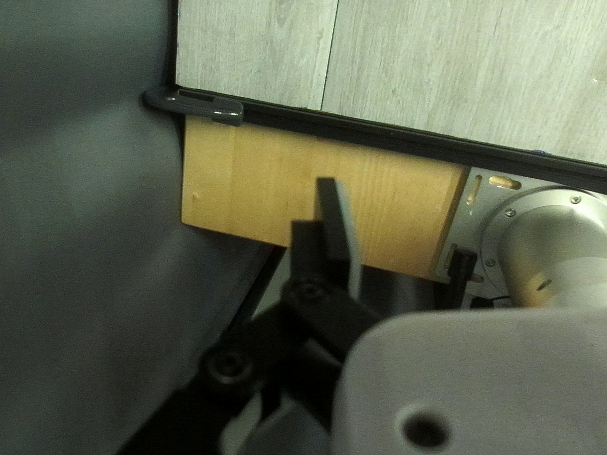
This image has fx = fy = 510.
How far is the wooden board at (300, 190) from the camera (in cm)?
54.6
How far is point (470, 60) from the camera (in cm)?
45.4
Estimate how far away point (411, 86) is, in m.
0.475
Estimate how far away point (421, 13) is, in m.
0.450
